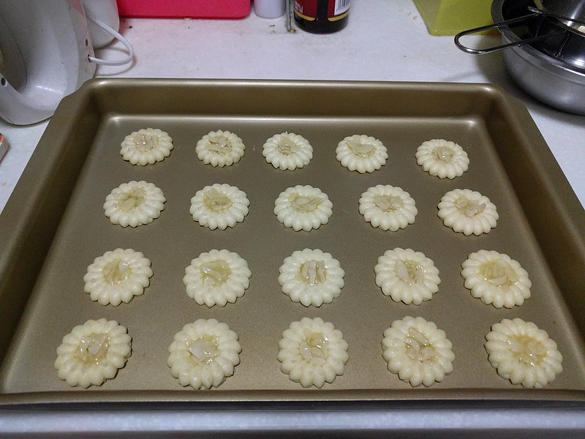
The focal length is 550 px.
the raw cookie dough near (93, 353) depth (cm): 35.9
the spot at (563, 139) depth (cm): 46.8
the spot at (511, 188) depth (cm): 45.5
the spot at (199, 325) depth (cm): 37.7
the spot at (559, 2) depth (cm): 48.1
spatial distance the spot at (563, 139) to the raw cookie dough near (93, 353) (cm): 40.4
